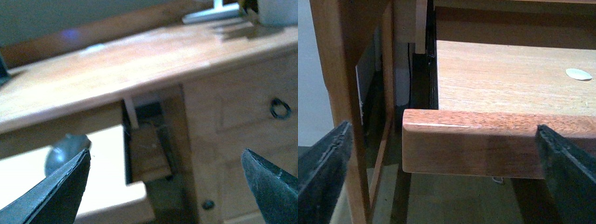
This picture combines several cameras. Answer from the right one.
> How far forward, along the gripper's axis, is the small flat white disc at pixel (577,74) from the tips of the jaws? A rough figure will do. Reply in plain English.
The gripper's remaining advance to be level with the small flat white disc at pixel (577,74) is 16 centimetres.
